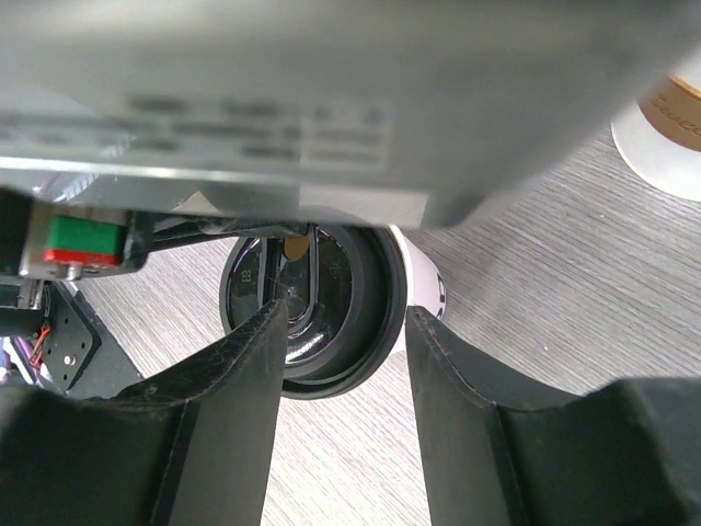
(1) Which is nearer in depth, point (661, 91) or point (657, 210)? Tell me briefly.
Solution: Point (661, 91) is nearer.
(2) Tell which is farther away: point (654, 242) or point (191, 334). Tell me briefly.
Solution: Point (191, 334) is the more distant one.
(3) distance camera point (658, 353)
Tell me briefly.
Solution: Point (658, 353) sits about 22.4 centimeters away.
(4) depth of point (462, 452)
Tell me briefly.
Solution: I'd estimate 7.4 centimeters.
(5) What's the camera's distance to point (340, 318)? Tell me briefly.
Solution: About 16.3 centimeters.
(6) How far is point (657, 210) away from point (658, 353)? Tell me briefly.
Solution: It's about 7.7 centimeters.
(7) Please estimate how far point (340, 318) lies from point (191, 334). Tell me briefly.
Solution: roughly 25.4 centimeters
